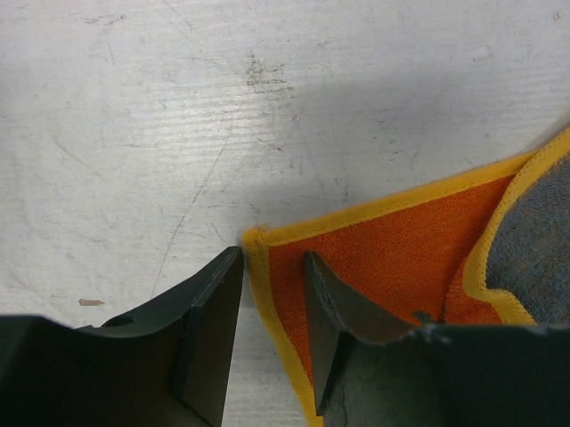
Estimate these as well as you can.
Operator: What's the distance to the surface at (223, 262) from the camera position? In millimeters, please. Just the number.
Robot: 123
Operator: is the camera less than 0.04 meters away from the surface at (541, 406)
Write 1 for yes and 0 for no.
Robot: 1
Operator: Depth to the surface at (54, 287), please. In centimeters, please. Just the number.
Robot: 16.4
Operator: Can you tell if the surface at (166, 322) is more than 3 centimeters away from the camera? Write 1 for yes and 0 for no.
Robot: 1
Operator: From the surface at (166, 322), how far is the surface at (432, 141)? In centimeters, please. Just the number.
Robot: 11.7
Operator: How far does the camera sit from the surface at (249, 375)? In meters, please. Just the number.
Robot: 0.169
